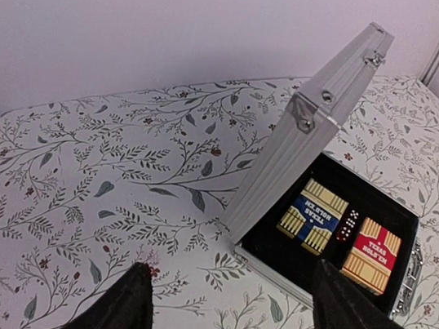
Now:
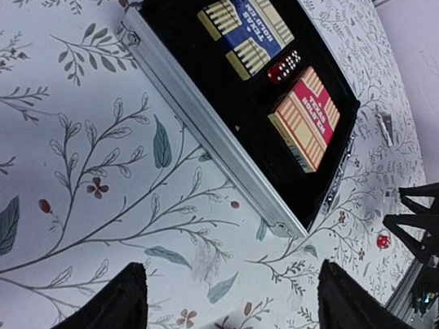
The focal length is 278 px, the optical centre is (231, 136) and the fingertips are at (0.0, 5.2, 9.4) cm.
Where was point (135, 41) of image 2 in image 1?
[245, 260]
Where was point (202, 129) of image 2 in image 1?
[297, 296]
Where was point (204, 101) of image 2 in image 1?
[291, 284]
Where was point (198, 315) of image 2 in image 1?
out of view
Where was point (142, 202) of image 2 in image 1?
out of view
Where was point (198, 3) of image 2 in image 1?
[274, 221]
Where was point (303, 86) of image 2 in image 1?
[362, 238]
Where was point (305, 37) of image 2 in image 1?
[360, 190]
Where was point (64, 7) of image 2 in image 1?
[198, 248]
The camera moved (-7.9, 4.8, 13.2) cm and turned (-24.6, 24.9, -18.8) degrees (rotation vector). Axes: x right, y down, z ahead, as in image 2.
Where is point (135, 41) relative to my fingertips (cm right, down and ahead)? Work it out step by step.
Same point in image 1: (245, 260)
Lens distortion: too large to triangulate
Depth by eye ≈ 16.6 cm
Right of the camera ≈ -6.2 cm
Down from the camera ≈ -6.2 cm
From the fingertips = (right, down, depth) − fingertips = (-6.2, -6.2, 16.6) − (0.0, 5.2, 9.4) = (-6.2, -11.4, 7.2) cm
Between the fingers? no
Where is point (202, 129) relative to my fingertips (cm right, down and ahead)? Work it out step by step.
Same point in image 1: (297, 296)
Lens distortion: large, but it mostly cancels out here
Corrected for the turn = (297, 296) rotated by (24.6, -24.9, 18.8) degrees = (143, 156)
Shift in x = 143 − 202 = -59 px
Pixels from centre = 143 − 231 = -88 px
Depth = (focal length × move right − pixels from centre × move ahead) / shift = (278 × (-7.9) − (-88) × 13.2) / (-59) = (-2196.2 − (-1161.6)) / (-59) = -1034.6 / (-59) = 17.5 cm
Right of the camera = (x − centre x) × depth / focal length = (202 − 231) × 17.5 / 278 = -1.8 cm
Down from the camera = (y − centre y) × depth / focal length = (129 − 136) × 17.5 / 278 = -0.4 cm
From the fingertips = (right, down, depth) − fingertips = (-1.8, -0.4, 17.5) − (0.0, 5.2, 9.4) = (-1.8, -5.6, 8.1) cm
Between the fingers? no
